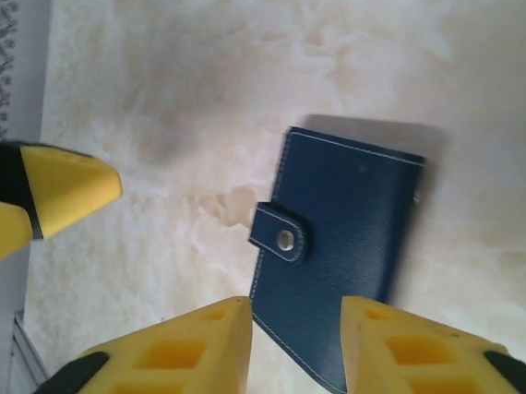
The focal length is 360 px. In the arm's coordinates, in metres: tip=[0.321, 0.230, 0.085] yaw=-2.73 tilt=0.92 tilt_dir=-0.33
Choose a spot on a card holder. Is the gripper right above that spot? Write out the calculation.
Card holder: at (328, 234)
Going straight down, the gripper lands at: (422, 279)
Offset right in the image: about -0.035 m
Offset up in the image: about 0.018 m
Image right, in the arm's axes = (cos(yaw), sin(yaw)) = (cos(-2.73), sin(-2.73)) = (-0.916, -0.400)
Image up, in the arm's axes = (-sin(yaw), cos(yaw)) = (0.400, -0.916)
Move = offset right * image right + offset up * image up = -0.035 * (-0.916, -0.400) + 0.018 * (0.400, -0.916) = (0.039, -0.002) m
Target = tip + move = (0.321, 0.230) + (0.039, -0.002) = (0.360, 0.228) m
Length of the move = sqrt(0.039^2 + (-0.002)^2) = 0.039 m
Lined up (within 0.02 m)? 0.039 >= 0.02, so no
